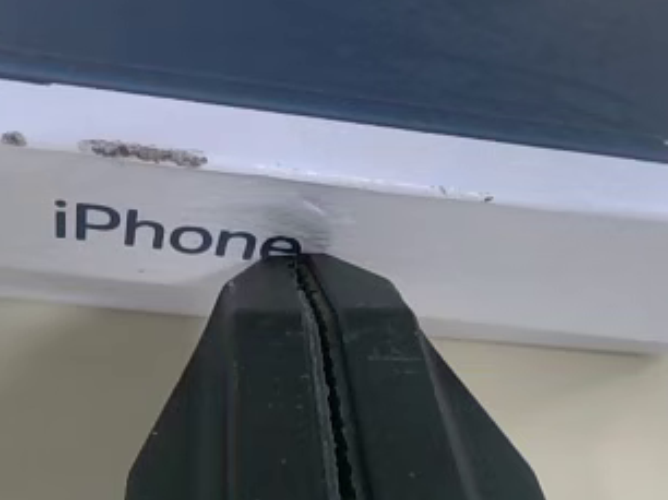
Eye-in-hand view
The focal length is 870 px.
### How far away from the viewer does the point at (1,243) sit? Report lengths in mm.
Its depth is about 100 mm.

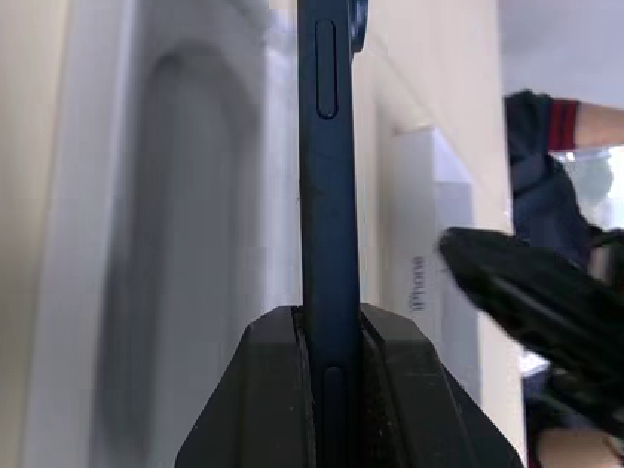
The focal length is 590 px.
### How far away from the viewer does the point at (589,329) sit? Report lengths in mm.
Its depth is about 194 mm.

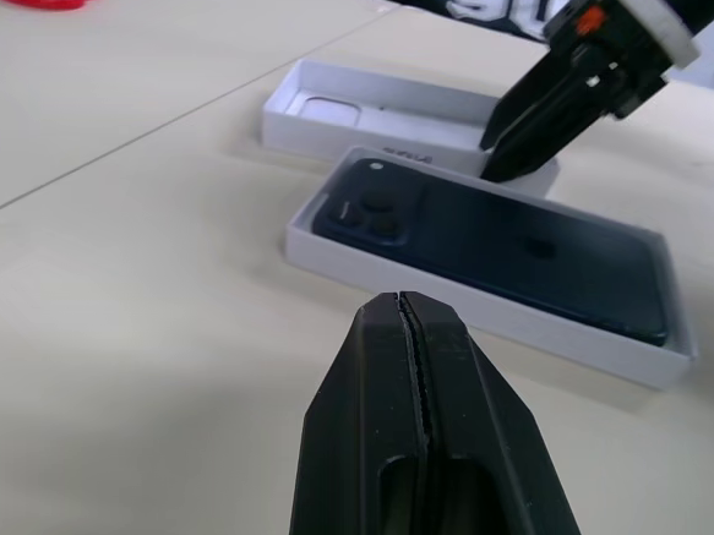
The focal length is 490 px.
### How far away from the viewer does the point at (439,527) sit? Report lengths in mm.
Its depth is about 62 mm.

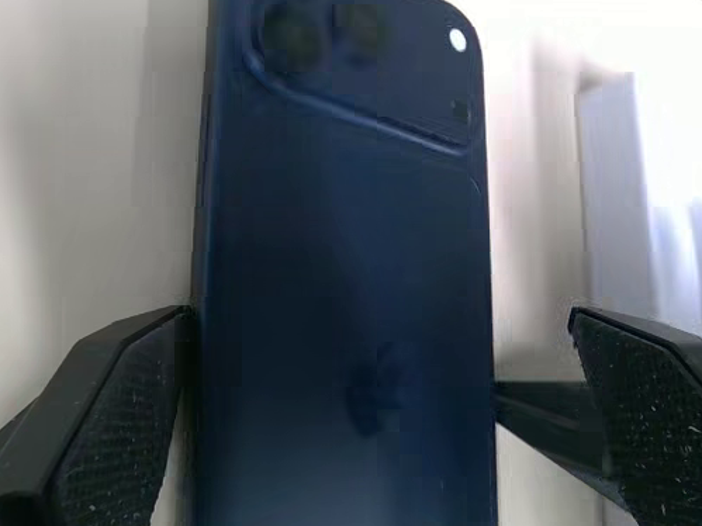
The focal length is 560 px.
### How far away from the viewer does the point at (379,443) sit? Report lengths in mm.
Its depth is about 111 mm.

